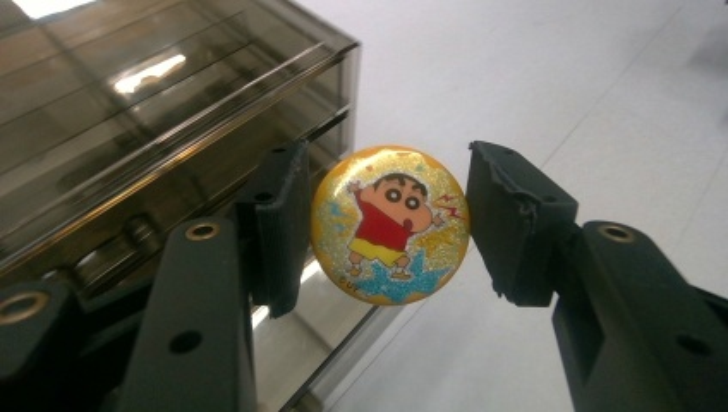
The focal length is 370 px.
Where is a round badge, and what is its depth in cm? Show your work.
Pixel: (390, 215)
Edge pixels: (389, 146), (389, 304)
Size in pixels = 304 − 146 = 158 px
Actual size ≈ 3.8 cm
Distance = focal length × actual size ÷ size in pixels = 370 × 3.8 ÷ 158 = 8.9 cm
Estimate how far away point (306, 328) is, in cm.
18.9
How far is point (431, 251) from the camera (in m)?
0.089
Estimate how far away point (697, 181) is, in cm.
26.0
